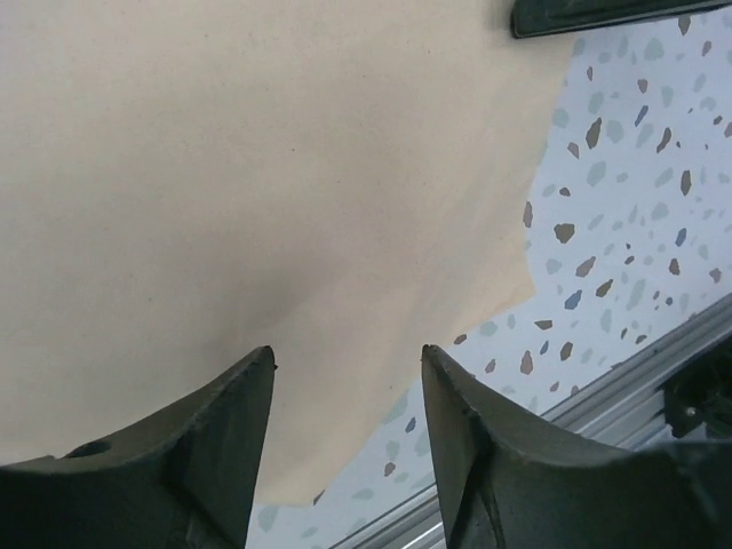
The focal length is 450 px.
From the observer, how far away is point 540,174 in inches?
11.57

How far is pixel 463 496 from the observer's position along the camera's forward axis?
0.293 ft

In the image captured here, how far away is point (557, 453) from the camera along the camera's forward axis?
0.212ft

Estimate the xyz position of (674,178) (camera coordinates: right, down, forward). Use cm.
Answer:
(23.7, -7.8, 34.8)

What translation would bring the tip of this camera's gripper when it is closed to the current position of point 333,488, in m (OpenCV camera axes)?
(-0.018, 0.115, 0.146)

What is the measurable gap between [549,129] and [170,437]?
11.10 inches

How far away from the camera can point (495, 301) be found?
30.7 centimetres

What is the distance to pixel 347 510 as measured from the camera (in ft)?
0.997

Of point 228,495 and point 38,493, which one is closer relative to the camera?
point 38,493

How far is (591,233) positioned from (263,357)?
279 millimetres

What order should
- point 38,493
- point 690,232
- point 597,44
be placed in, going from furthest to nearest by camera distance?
point 690,232 → point 597,44 → point 38,493

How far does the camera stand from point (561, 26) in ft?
0.585

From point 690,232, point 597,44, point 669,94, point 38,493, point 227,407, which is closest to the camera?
point 38,493

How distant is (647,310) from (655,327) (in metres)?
0.024

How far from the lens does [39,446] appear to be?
18.1 centimetres

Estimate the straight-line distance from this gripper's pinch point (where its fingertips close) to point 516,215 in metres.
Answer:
0.189

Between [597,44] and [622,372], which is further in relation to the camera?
[622,372]

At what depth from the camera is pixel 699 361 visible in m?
0.423

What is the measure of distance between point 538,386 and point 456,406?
0.283 meters

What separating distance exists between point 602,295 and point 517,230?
109 mm

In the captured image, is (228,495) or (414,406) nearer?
(228,495)

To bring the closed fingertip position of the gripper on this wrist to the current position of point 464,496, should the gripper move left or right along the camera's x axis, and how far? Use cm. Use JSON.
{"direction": "right", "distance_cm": 2.6}

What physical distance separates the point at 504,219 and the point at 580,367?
0.521 feet

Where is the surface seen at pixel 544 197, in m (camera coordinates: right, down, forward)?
(0.116, -0.055, 0.300)

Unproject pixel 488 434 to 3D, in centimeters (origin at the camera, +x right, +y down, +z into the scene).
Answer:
(2.0, 2.7, 7.8)

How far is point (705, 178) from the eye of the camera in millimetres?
363

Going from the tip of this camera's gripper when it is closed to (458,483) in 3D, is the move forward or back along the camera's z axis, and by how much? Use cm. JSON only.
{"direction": "back", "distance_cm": 5.4}
